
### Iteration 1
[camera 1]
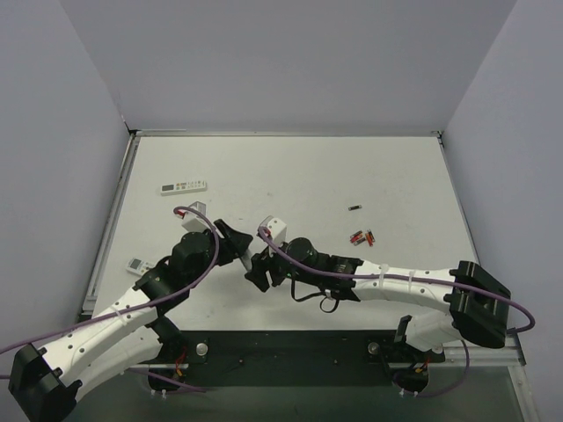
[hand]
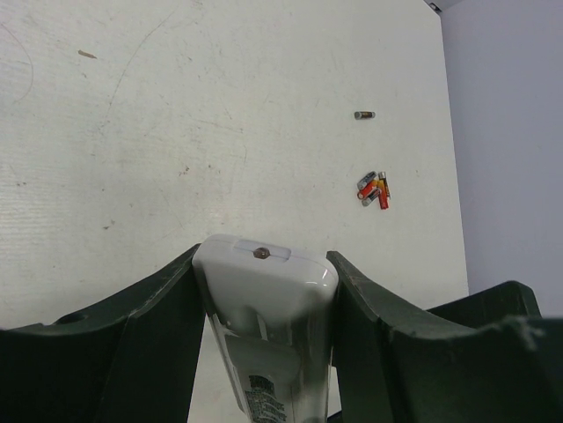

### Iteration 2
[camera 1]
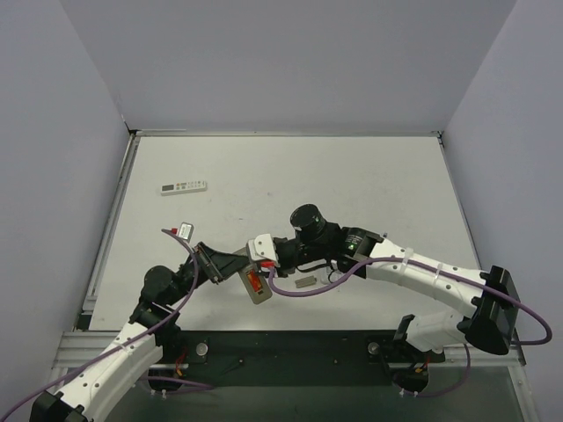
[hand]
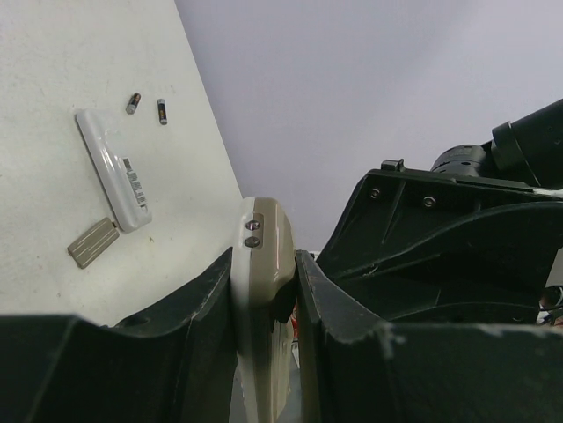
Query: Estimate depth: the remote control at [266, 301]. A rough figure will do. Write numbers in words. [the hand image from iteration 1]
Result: eleven centimetres
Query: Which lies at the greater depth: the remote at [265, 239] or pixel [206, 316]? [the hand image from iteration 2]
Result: the remote at [265, 239]
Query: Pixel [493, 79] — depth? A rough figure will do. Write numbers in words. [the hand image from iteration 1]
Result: seventy-one centimetres
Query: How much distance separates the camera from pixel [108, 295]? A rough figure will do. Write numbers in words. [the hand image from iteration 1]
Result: twenty-five centimetres
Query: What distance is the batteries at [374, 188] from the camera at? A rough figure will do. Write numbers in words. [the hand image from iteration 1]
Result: forty-nine centimetres
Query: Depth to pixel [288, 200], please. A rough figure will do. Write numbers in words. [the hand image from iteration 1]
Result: thirty-nine centimetres
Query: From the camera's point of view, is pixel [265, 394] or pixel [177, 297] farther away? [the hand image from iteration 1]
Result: pixel [265, 394]
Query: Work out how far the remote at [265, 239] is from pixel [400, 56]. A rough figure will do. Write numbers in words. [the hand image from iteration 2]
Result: seventy-six centimetres
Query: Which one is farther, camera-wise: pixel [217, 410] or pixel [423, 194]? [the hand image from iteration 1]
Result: pixel [423, 194]
